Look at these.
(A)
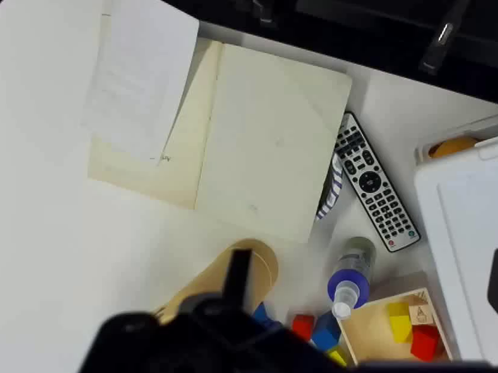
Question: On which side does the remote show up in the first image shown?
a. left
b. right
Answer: b.

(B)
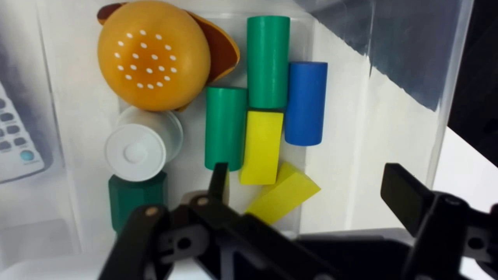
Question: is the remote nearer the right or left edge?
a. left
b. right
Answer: a.

